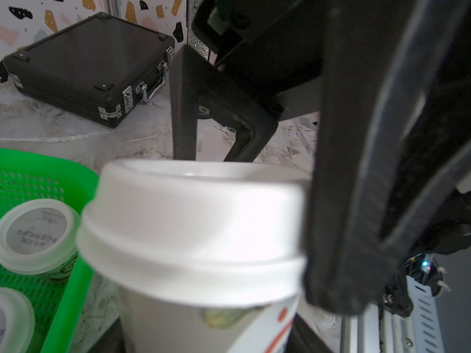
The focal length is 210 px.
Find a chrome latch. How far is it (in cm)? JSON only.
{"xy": [128, 101], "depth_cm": 40.1}
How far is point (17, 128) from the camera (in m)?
0.364
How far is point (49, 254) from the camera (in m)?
0.187
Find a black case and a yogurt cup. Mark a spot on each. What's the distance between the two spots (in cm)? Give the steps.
Black case: pixel (90, 70), depth ≈ 38.6 cm
Yogurt cup: pixel (33, 234), depth ≈ 20.3 cm
Gap across the image ≈ 25.4 cm
Depth gap = 38.6 − 20.3 = 18.3 cm
Distance = √(gap across the image² + depth gap²) = √(25.4² + 18.3²) = 31.3 cm
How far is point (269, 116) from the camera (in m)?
0.128
